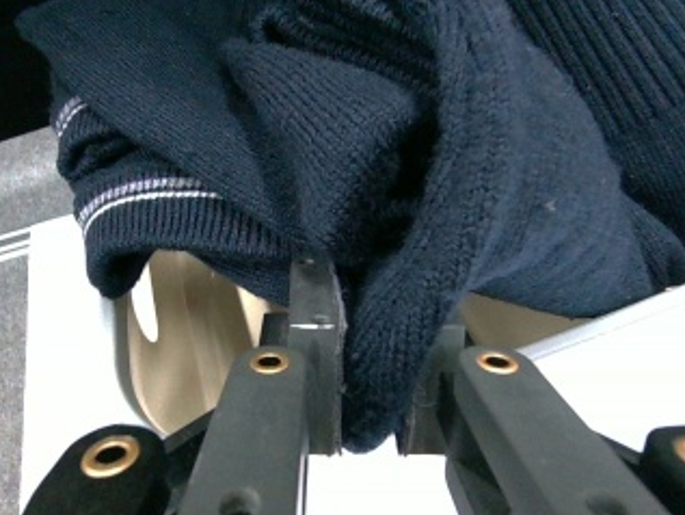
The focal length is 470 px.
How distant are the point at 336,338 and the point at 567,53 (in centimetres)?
10.1

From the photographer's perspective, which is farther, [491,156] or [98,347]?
[98,347]

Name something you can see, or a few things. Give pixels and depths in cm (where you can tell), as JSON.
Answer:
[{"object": "basin", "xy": [191, 332]}, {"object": "striped cuff", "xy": [148, 197], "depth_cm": 10.6}]

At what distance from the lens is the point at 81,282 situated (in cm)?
24.5

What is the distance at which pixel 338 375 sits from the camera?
0.078 metres

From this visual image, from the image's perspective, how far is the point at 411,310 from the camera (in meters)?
0.078

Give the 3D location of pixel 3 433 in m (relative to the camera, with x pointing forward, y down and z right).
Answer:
(0.830, 0.329, -0.632)

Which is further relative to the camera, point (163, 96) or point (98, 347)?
point (98, 347)

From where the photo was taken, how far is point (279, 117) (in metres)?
0.091

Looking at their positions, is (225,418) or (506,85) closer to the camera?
(225,418)

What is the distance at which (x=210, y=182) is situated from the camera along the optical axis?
0.095 meters

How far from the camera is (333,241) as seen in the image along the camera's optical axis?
89mm

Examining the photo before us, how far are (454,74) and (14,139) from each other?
1.602m

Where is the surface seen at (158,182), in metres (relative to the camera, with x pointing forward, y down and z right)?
(0.107, -0.017, -0.043)

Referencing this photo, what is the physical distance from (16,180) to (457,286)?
145.8cm

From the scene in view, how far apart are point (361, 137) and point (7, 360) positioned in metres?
1.105

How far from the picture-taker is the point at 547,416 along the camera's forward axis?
6.3 cm

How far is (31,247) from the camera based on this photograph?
0.258 meters
